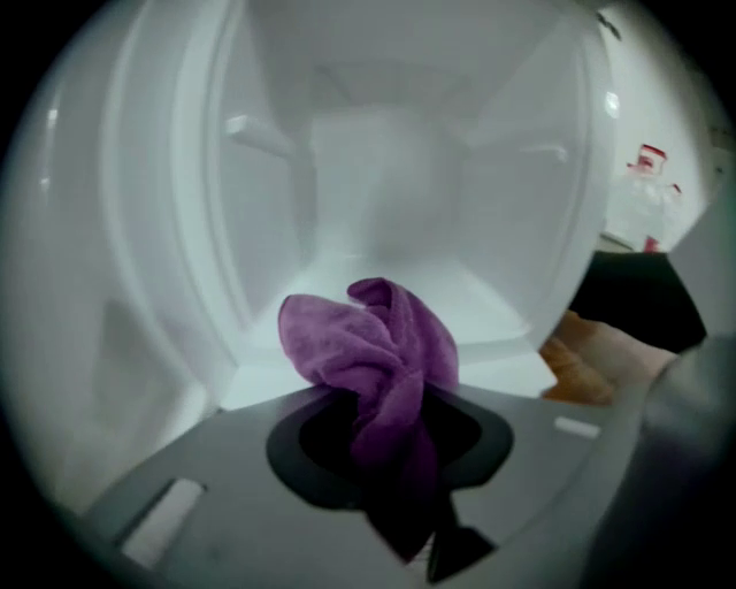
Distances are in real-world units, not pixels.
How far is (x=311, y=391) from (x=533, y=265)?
260mm

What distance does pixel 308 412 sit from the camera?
63 mm

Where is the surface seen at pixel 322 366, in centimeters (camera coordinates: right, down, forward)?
(-2.8, 4.2, 9.2)

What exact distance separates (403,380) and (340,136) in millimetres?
265

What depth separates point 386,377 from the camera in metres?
0.093

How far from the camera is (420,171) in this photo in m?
0.199

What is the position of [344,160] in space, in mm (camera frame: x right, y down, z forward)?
(-36, -173, 193)

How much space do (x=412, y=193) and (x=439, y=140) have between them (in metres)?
0.081

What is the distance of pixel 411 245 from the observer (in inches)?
9.84

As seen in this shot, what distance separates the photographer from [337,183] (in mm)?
211

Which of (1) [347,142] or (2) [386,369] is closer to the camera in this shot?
(2) [386,369]

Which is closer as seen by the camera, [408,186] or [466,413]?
[466,413]

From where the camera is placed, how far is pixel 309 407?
6.7 centimetres

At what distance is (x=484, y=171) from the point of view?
17.7 centimetres

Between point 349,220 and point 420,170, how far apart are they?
12.0 centimetres

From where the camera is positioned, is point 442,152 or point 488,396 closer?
point 488,396

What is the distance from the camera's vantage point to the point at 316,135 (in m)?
0.167

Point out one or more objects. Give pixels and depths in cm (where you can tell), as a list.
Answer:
- purple cloth [369,351]: 9.4 cm
- white cabinet [171,230]
